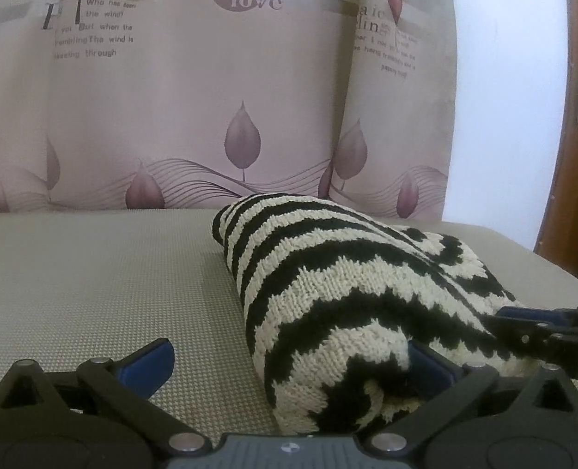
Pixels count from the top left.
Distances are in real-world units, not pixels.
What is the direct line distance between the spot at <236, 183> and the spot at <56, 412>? Approximately 46.7 cm.
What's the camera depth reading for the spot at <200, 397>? Approximately 16.4 cm.
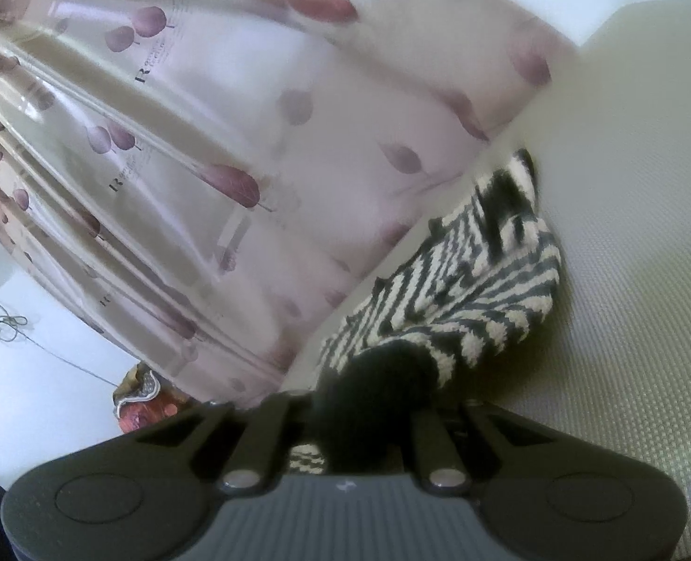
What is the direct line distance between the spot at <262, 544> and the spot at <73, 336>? Approximately 199.3 cm.
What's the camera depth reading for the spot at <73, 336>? Approximately 141.5 cm.
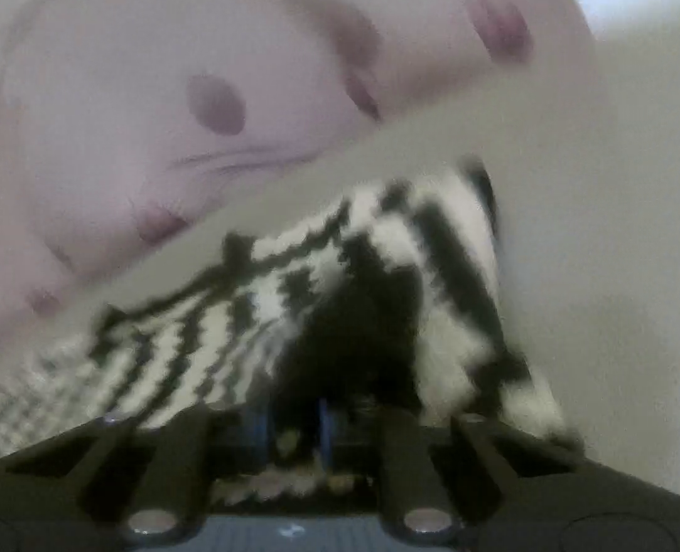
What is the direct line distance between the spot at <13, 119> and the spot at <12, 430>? Approximately 34.3 cm.
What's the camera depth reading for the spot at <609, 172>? Approximately 20.8 cm.
